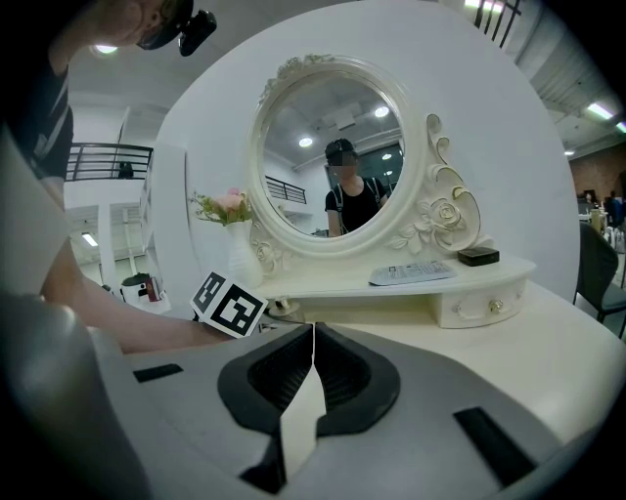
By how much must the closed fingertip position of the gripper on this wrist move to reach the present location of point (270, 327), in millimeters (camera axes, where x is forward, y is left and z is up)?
(101, 60, -67)

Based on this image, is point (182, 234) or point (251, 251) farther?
point (182, 234)

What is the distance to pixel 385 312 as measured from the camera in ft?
0.96

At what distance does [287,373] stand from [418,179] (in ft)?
1.19

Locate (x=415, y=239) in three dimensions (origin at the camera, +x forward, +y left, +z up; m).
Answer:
(0.279, -0.215, 0.022)

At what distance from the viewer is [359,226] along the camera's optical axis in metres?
0.34

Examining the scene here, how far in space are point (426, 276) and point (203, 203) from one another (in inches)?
22.37

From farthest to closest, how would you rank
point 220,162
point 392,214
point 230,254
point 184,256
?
point 184,256
point 220,162
point 230,254
point 392,214

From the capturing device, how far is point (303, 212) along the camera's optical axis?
416mm

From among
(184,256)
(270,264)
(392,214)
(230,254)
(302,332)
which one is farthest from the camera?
(184,256)

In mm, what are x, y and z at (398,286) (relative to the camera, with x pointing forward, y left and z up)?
(214, -134, -59)

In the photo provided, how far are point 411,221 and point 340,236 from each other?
161 mm

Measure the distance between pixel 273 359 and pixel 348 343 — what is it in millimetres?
42

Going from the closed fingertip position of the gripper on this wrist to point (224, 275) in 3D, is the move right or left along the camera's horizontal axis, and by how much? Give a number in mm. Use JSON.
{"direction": "left", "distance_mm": 109}

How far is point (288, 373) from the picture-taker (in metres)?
0.07

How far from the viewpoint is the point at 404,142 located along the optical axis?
0.27m

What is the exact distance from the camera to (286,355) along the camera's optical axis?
7.1 centimetres

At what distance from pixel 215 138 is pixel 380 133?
0.83 metres

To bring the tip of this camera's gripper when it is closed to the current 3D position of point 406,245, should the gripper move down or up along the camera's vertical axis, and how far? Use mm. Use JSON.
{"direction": "up", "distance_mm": 62}

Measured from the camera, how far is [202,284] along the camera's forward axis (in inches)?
7.17

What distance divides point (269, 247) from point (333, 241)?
21.7 centimetres

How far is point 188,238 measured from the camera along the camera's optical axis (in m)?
0.81

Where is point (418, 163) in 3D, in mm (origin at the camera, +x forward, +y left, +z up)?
(245, -216, 180)

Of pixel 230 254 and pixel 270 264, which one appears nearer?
pixel 230 254

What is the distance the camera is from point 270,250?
1.513 feet

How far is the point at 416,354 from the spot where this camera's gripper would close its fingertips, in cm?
7.7
